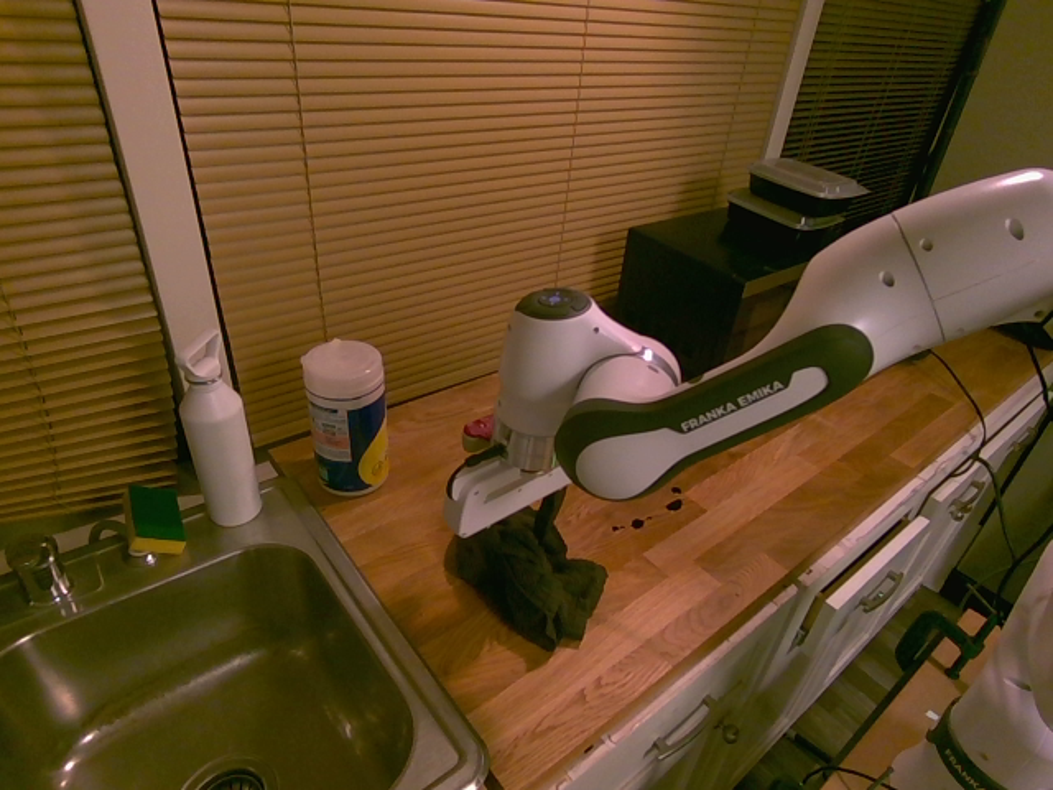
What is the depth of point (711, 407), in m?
0.507
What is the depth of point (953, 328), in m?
0.483
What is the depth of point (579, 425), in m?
0.545
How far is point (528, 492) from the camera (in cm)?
72.9
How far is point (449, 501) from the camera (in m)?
0.687
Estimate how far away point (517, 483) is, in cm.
70.8
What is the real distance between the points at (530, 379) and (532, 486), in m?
0.160
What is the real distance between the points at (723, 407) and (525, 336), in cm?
19.0
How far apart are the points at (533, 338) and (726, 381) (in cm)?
17.9
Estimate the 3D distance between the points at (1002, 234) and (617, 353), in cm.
29.8
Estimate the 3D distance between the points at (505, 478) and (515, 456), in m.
0.028
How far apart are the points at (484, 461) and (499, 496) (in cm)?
5.0
